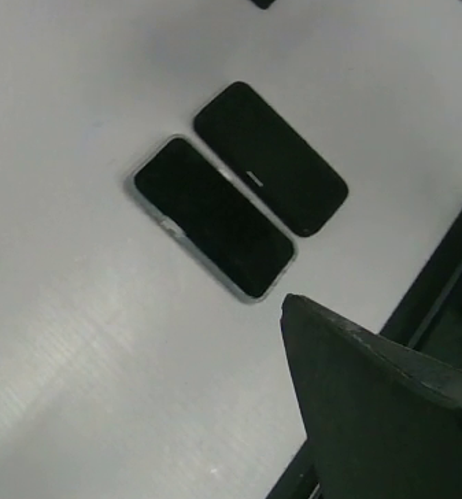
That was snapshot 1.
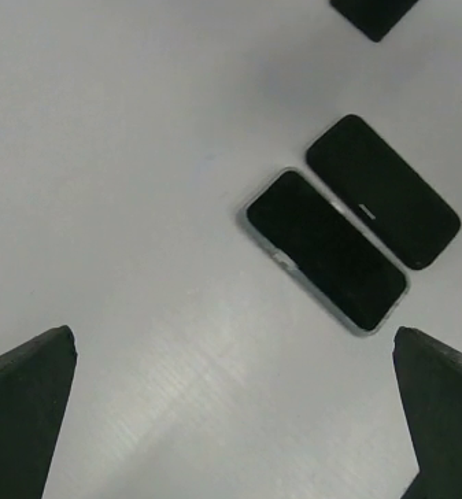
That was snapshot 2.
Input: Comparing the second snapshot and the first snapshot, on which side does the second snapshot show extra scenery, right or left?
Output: Left.
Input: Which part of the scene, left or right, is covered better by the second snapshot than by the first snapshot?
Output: Left.
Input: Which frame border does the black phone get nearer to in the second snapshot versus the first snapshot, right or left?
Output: Right.
